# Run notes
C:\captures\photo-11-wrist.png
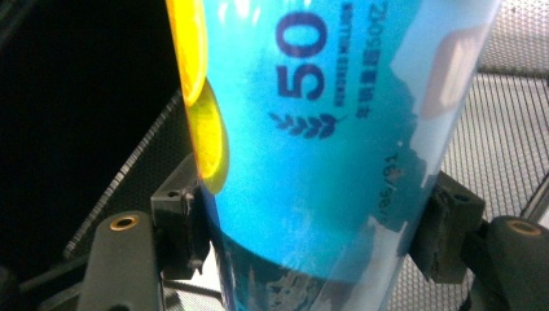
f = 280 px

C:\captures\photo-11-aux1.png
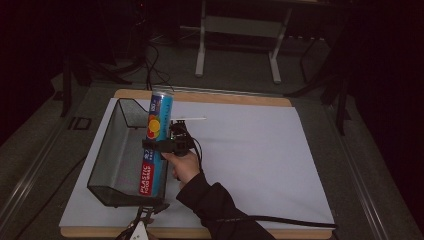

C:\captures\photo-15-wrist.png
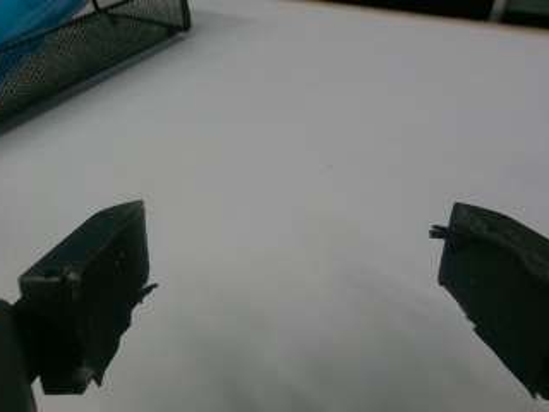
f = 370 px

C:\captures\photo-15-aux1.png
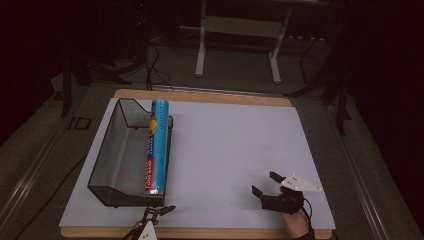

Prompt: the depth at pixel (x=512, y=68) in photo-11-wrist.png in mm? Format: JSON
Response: {"value_mm": 209}

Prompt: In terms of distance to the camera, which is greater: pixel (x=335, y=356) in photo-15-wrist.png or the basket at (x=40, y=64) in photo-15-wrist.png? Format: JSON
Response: {"value": "basket at (x=40, y=64) in photo-15-wrist.png"}

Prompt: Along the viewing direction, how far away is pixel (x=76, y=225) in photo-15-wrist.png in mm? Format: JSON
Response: {"value_mm": 216}

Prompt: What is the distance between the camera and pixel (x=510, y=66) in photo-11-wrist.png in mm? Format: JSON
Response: {"value_mm": 210}

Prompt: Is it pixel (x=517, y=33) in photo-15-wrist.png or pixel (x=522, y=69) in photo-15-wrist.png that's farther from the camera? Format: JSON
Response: {"value": "pixel (x=517, y=33) in photo-15-wrist.png"}

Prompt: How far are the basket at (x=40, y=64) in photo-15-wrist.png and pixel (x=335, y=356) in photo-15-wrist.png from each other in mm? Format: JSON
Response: {"value_mm": 318}

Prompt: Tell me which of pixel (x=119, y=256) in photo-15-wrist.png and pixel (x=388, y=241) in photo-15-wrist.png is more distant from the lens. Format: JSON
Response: {"value": "pixel (x=388, y=241) in photo-15-wrist.png"}

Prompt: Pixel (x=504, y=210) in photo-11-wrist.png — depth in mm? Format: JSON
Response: {"value_mm": 173}

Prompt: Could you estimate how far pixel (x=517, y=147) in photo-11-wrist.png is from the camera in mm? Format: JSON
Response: {"value_mm": 185}

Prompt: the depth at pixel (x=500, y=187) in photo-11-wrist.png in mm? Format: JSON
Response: {"value_mm": 180}

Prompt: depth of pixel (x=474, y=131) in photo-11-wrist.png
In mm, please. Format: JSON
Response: {"value_mm": 205}

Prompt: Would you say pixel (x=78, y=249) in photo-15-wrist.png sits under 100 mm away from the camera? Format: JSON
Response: {"value": true}

